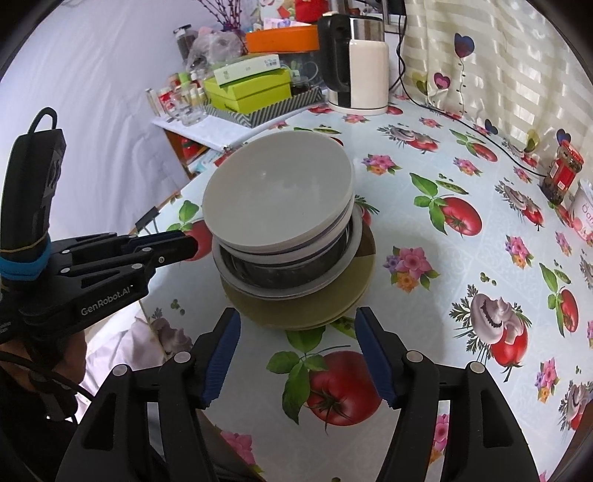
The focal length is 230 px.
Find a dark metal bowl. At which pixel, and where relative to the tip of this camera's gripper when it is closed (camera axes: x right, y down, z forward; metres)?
[282,269], offset (-0.010, -0.025, 0.023)

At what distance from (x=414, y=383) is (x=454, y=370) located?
25mm

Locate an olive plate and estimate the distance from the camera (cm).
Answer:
(356, 282), 18.5 cm

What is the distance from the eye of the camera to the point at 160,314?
0.739 ft

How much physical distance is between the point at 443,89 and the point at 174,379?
2.352ft

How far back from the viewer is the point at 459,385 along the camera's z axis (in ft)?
0.194

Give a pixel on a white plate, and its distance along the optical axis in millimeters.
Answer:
(354,241), 166 millimeters

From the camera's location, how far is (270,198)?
0.162 m

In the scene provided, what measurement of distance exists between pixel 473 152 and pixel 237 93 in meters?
0.507

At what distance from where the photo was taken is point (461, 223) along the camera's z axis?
233mm

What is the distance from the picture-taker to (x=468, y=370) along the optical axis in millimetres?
62

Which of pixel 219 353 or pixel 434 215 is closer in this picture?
pixel 219 353

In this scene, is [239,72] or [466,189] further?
[239,72]

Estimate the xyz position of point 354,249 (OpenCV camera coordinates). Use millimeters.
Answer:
(43, -2, 163)

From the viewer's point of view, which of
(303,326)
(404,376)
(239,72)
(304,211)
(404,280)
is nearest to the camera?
(404,376)

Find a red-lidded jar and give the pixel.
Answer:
(563, 171)

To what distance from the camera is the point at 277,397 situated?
0.167 metres

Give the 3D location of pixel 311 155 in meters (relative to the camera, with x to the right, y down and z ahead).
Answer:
(0.012, -0.073, 0.162)

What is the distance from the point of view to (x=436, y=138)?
0.348 metres

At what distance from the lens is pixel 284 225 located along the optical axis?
13.9 cm

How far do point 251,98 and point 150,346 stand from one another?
20.03 inches
